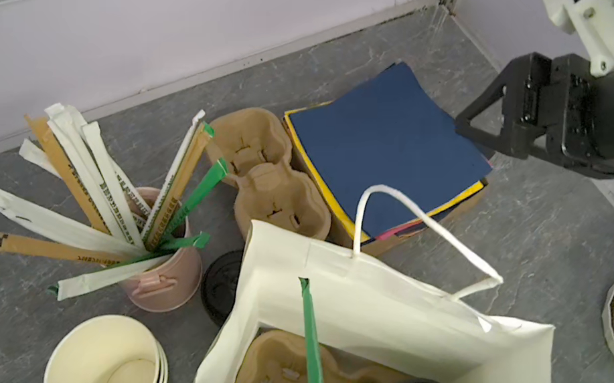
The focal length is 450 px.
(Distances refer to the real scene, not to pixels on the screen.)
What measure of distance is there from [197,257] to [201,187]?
135 mm

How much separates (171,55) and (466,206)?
48.0 cm

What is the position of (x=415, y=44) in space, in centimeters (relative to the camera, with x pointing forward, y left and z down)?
(78.9, -18.9, -23.6)

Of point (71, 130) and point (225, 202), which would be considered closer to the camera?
point (71, 130)

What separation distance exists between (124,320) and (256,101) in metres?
0.400

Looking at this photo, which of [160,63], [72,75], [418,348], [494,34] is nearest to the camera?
[418,348]

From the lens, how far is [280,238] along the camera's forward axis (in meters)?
0.304

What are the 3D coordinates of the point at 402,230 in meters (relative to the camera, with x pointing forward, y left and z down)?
(0.543, -0.117, 0.046)

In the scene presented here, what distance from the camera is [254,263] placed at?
316 mm

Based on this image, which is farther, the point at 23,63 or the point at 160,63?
the point at 160,63

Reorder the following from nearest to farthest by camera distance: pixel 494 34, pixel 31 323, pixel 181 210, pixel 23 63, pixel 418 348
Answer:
pixel 418 348, pixel 181 210, pixel 31 323, pixel 23 63, pixel 494 34

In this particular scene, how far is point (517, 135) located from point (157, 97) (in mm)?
544

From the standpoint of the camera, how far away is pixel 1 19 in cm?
55.2

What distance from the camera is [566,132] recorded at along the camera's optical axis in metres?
0.297

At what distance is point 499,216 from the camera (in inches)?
24.74

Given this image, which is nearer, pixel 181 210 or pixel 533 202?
pixel 181 210

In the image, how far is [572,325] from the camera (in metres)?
0.557

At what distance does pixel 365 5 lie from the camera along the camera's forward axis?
821 mm

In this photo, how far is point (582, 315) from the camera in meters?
0.564

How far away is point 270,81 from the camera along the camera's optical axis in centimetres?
72.4

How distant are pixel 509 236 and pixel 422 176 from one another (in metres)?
0.150

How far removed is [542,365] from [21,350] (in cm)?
52.4

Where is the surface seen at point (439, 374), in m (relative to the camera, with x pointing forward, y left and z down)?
(0.436, -0.132, 0.170)
